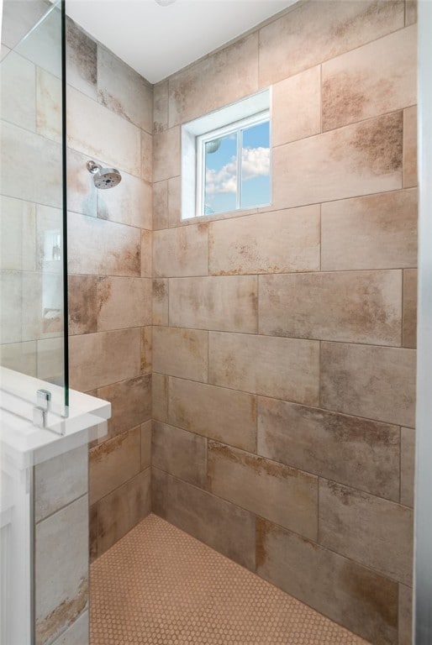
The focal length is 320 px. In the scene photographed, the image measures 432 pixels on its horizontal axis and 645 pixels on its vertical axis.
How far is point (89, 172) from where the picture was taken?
5.25 ft

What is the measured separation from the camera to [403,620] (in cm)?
123

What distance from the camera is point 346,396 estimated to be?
52.6 inches

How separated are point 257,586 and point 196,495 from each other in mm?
502

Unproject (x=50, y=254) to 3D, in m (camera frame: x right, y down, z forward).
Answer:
(-0.41, -0.17, 0.81)

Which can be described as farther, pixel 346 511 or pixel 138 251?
pixel 138 251

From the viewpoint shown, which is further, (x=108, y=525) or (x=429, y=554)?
(x=108, y=525)

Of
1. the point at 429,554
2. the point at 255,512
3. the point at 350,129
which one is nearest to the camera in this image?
the point at 429,554

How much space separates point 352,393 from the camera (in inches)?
52.1

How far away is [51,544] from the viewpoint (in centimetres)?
80

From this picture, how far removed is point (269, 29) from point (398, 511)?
2.12 m

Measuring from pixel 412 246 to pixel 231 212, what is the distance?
82cm

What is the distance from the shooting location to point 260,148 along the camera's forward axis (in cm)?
174

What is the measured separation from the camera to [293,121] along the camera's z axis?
1.43 meters

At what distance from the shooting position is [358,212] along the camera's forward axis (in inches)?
50.7

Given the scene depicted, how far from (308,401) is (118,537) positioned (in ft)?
4.32

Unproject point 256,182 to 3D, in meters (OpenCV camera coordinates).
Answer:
(0.22, -0.75, 1.74)

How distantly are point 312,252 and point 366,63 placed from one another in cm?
73

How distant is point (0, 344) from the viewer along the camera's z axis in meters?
0.91

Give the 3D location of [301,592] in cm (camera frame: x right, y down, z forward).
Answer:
(39, 122, 147)

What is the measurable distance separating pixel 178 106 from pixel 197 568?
8.08 feet

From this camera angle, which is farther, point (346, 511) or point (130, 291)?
point (130, 291)

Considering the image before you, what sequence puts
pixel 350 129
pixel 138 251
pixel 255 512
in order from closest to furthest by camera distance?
pixel 350 129, pixel 255 512, pixel 138 251
